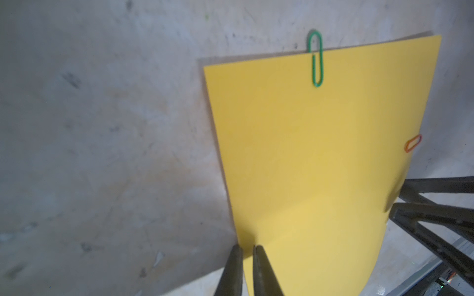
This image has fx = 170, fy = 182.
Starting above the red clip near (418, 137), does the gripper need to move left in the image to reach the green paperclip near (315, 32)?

yes

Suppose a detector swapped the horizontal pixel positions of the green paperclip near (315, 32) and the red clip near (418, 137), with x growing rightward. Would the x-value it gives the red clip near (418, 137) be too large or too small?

too small

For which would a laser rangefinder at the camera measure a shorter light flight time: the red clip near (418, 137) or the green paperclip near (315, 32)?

the green paperclip

